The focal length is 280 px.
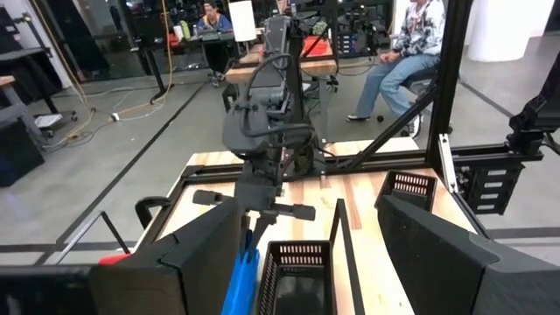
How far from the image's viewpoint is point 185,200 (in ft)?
2.62

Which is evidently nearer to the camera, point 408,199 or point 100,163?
point 408,199

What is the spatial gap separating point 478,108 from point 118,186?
3545 mm

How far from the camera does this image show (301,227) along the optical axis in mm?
661

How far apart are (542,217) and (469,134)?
1.04 metres

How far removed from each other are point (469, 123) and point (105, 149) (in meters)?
3.77

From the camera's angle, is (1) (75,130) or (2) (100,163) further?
(1) (75,130)

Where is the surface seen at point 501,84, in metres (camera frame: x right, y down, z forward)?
(2.630, -0.911, 3.367)

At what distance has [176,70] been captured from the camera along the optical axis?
497.3 centimetres

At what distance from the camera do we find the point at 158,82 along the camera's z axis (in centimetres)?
461.1

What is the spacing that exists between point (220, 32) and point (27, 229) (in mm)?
3110

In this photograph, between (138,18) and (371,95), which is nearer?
(371,95)

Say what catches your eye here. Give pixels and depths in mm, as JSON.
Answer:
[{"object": "table", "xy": [354, 201], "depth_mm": 717}]

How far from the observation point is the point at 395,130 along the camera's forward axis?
737 mm

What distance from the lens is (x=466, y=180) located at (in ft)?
2.67

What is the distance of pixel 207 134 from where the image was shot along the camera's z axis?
10.341 feet

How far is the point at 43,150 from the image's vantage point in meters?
3.23

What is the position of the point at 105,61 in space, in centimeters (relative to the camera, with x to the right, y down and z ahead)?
(-304.0, -168.9, 481.0)
